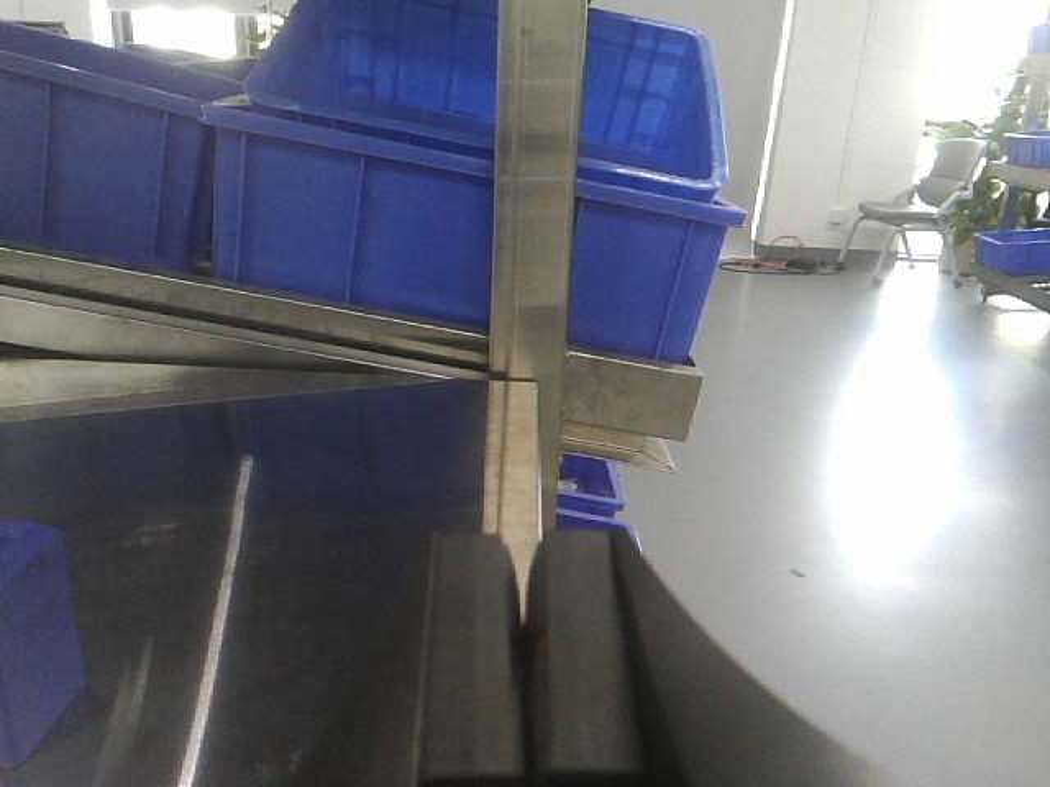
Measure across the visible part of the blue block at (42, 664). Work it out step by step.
True size ≈ 7.8 cm
Edge pixels: (42, 525), (42, 740)
Apparent size = 740 - 525 = 215 px
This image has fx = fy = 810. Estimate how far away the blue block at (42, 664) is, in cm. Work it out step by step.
Depth = focal length × true size / apparent size = 810 × 7.8 / 215 = 29.4 cm
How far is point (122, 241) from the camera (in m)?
0.778
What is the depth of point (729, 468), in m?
2.389
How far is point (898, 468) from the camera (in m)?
2.418
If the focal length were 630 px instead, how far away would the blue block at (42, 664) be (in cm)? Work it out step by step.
Depth = focal length × true size / apparent size = 630 × 7.8 / 215 = 22.9 cm
